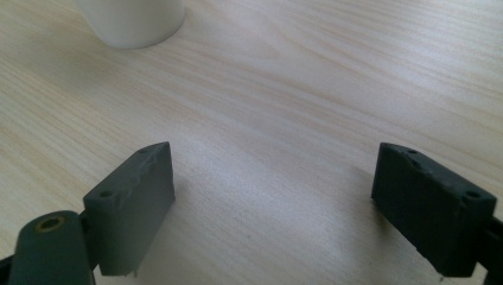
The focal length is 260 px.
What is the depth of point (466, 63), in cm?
14.2
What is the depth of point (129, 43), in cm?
14.0
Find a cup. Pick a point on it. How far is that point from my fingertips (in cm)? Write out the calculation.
Where the fingertips would meet: at (271, 157), depth ≈ 11.2 cm
Cup: at (132, 24), depth ≈ 12.8 cm
Forward = object depth − fingertip depth = 12.8 − 11.2 = 1.6 cm
Right of the fingertips ≈ -6.8 cm
Down from the fingertips ≈ -6.6 cm
Straight-line distance = √(forward² + right² + down²) = √(1.6² + (-6.8)² + (-6.6)²) = 9.6 cm
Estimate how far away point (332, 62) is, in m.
0.141
